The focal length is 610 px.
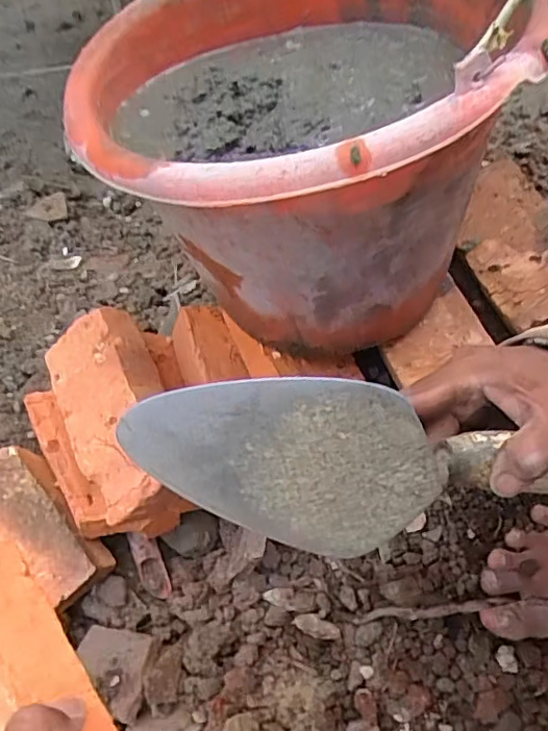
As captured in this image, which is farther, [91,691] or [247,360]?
[247,360]

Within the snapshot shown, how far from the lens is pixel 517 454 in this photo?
30.0 centimetres

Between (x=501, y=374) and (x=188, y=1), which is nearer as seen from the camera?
(x=501, y=374)

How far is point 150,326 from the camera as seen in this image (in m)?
0.623

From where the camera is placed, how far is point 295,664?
48.4 centimetres

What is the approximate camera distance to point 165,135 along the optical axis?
36.5cm

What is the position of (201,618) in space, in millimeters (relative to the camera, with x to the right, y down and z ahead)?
(-61, 215, 503)

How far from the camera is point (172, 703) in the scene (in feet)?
1.543

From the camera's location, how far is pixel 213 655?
48.3 cm

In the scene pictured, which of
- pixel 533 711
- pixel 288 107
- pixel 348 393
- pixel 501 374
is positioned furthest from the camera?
pixel 533 711

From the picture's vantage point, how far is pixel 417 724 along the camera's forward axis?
46.2 cm

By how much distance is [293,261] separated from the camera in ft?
1.170

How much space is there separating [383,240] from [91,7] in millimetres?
1153

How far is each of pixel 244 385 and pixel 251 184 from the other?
0.301 feet

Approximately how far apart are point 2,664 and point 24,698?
18 millimetres

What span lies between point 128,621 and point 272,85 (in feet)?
1.400

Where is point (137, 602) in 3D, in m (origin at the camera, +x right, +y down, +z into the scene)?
(-0.117, 0.203, 0.509)

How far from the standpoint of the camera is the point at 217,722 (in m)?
0.465

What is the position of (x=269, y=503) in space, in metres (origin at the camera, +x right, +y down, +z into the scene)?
(-0.002, 0.070, 0.301)

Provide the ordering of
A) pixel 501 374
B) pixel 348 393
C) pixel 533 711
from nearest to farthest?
pixel 348 393, pixel 501 374, pixel 533 711

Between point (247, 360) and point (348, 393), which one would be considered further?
point (247, 360)

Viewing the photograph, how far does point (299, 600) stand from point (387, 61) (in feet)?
1.383

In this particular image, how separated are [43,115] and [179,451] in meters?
0.927
